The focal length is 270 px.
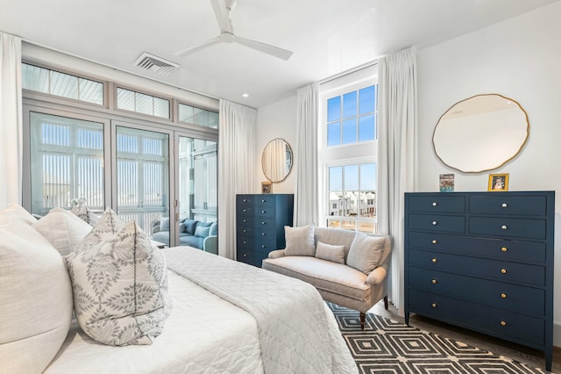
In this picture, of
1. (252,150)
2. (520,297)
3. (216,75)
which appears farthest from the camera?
(252,150)

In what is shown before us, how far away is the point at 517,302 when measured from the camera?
201 centimetres

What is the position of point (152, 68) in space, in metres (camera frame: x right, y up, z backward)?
(-1.58, 1.46, -3.29)

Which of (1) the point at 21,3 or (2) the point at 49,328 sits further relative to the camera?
(1) the point at 21,3

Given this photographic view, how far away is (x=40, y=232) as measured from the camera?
124 centimetres

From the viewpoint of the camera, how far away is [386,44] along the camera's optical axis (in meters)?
2.81

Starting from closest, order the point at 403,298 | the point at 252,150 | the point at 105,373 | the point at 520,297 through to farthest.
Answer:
1. the point at 105,373
2. the point at 520,297
3. the point at 403,298
4. the point at 252,150

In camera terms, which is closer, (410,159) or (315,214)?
(410,159)

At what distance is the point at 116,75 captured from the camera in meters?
3.37

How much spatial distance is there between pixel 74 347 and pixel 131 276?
1.03 ft

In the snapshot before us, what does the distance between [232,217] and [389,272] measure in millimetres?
2601

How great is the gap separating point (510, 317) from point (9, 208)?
338 centimetres

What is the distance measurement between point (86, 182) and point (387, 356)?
12.1 ft

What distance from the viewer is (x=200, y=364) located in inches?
38.7

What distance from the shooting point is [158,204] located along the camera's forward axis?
12.9ft

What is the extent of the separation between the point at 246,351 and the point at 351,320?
6.13ft

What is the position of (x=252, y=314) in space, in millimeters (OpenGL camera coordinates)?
(-134, -601, -1252)

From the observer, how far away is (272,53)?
2.37 metres

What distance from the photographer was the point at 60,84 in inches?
122

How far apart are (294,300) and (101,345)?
0.88m

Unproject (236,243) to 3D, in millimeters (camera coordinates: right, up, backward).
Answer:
(-750, -958, -4500)

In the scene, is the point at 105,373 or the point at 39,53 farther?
the point at 39,53

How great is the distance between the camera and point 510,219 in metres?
2.04
